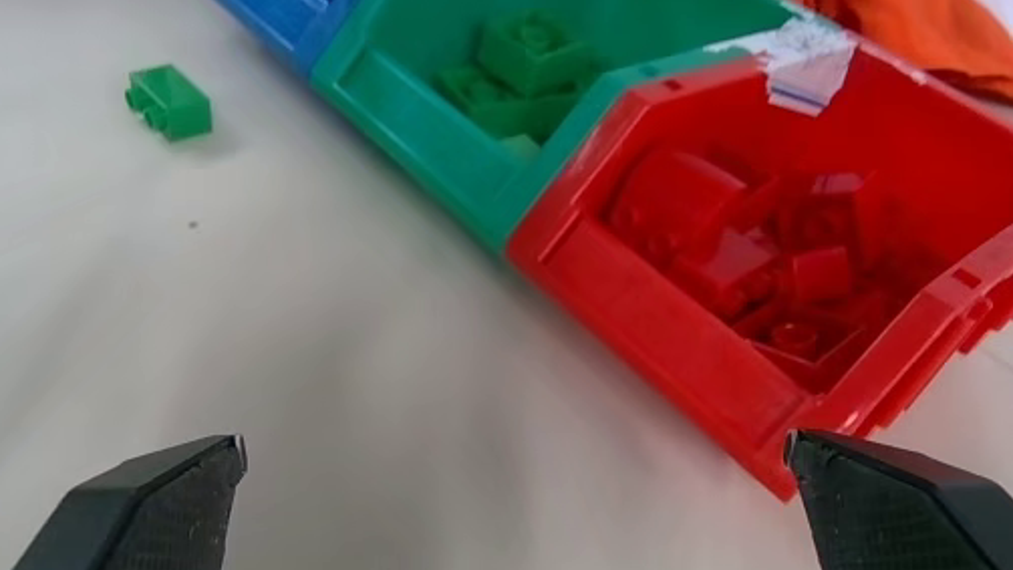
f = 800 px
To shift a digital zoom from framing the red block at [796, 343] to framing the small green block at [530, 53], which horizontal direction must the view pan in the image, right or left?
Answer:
left
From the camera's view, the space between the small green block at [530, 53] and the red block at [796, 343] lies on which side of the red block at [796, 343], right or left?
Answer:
left
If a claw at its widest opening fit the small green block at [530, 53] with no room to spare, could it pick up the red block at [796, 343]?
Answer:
no
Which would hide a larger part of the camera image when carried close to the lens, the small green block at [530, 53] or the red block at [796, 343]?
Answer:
the red block
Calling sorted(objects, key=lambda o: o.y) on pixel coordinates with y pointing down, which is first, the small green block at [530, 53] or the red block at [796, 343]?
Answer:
the small green block
